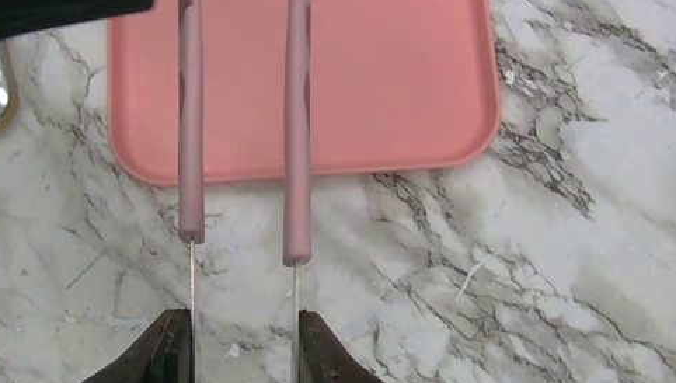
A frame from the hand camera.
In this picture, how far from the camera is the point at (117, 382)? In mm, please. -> 91 mm.
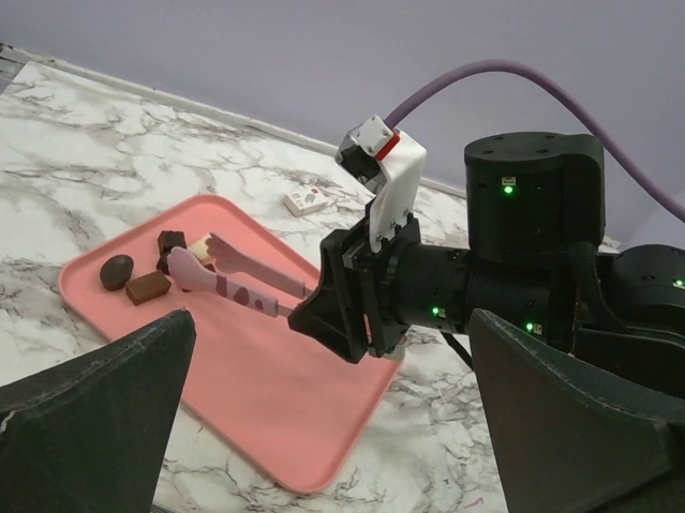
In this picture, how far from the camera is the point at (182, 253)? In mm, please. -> 454 mm.
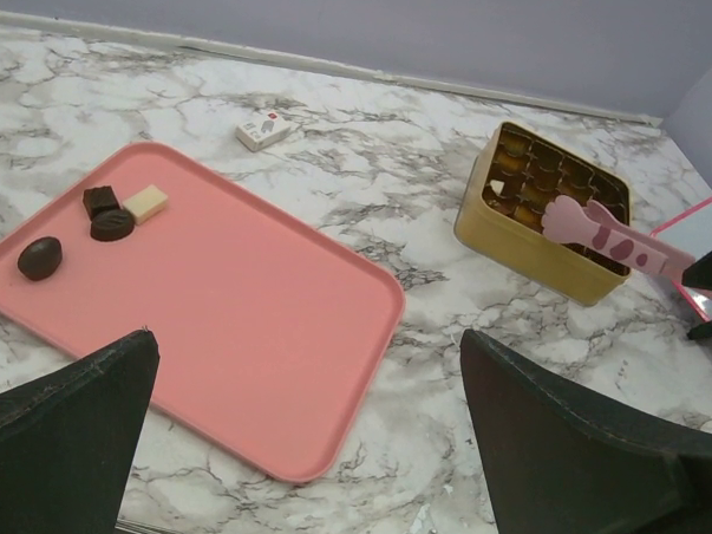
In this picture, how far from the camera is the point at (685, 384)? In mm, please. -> 557 mm.
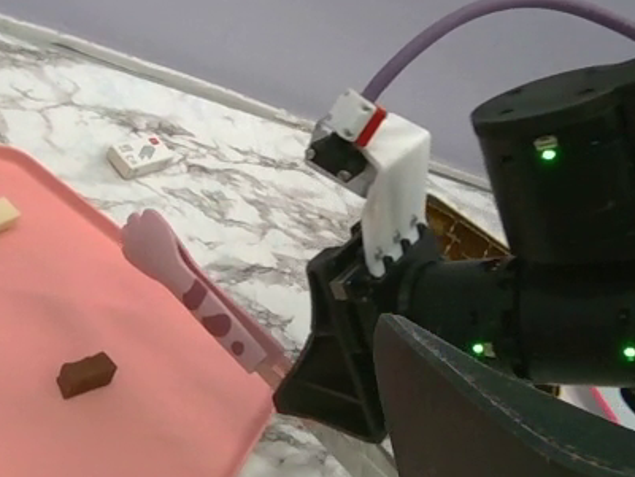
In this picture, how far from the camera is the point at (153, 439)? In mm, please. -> 440 mm.
